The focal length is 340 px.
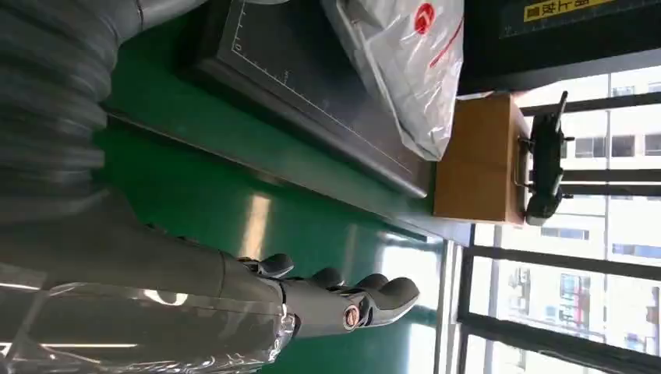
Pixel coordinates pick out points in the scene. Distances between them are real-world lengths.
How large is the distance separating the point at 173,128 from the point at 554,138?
60.5 cm

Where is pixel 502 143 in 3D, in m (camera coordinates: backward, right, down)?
(-0.554, 0.283, -0.075)

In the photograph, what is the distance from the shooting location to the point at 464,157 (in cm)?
58.0

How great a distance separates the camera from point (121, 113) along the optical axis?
0.666 feet

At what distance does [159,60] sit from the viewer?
8.69 inches

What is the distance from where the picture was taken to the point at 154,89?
0.22m

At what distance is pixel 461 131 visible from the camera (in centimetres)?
58.6

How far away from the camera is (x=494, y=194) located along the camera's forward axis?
55.3cm

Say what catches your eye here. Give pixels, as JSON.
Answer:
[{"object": "parcel", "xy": [406, 63]}]

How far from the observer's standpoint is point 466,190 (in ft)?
1.89

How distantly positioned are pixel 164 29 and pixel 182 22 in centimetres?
1.5

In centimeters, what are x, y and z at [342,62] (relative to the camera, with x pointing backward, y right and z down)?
(-32.3, 1.1, -12.1)

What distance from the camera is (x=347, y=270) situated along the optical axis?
463 millimetres

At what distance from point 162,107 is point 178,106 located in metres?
0.01
